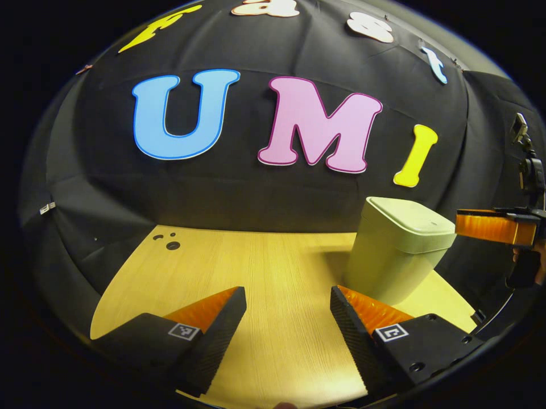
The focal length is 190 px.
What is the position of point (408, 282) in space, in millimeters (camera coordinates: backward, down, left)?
(-291, 198, -301)

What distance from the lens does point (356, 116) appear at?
0.45 meters

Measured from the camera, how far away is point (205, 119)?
0.42 metres

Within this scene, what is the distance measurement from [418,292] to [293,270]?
0.44 m

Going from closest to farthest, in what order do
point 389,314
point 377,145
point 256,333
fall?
1. point 389,314
2. point 256,333
3. point 377,145

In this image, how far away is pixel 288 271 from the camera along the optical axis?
519mm

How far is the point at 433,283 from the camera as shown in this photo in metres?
0.40

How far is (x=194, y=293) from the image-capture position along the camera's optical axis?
392 mm

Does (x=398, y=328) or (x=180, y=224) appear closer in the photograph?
(x=398, y=328)

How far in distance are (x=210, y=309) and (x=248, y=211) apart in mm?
525

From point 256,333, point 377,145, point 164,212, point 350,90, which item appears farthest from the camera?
point 164,212

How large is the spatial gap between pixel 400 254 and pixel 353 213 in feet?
1.29

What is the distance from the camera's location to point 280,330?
0.31 meters

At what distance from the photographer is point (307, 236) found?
28.61 inches

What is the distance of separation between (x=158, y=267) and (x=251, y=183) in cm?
42.7

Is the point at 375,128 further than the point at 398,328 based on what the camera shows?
Yes

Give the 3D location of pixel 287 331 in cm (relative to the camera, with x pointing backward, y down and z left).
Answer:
(-30.9, 31.7, -2.5)

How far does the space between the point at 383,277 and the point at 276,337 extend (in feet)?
0.90

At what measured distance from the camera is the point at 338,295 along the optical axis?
0.12 meters

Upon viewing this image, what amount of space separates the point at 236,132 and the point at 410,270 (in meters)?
0.57

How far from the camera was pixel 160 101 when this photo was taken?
0.36 metres

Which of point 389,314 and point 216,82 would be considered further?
point 216,82

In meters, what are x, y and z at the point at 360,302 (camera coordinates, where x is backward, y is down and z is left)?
(-0.104, 0.082, -0.062)
